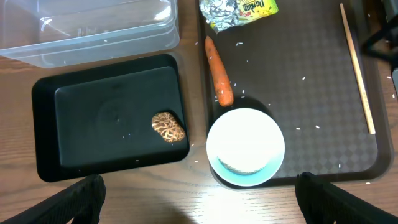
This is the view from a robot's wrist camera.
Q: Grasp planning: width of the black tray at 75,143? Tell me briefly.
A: Probably around 10.6 in.
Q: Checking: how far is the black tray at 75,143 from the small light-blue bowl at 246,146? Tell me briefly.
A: About 12.6 in, straight-line.
